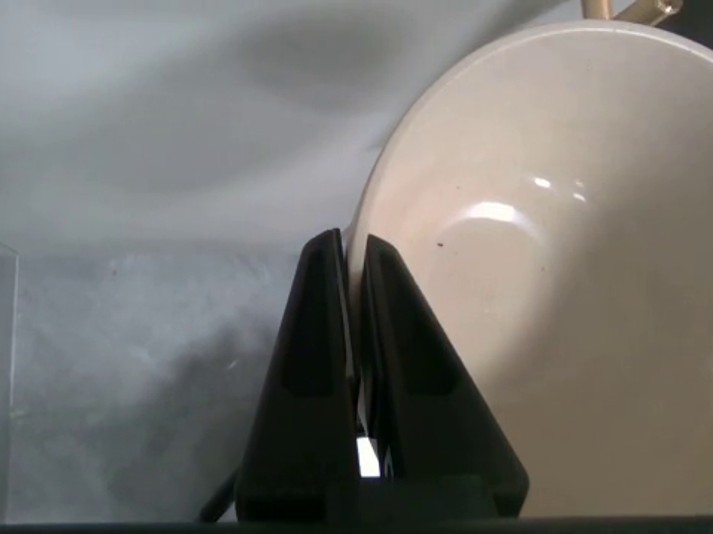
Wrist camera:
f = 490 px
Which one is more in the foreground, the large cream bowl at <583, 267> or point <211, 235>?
The large cream bowl at <583, 267>

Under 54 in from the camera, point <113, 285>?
Yes

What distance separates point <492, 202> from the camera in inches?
7.3 in

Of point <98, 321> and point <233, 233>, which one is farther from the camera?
Point <98, 321>

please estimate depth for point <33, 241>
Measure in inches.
21.6 in

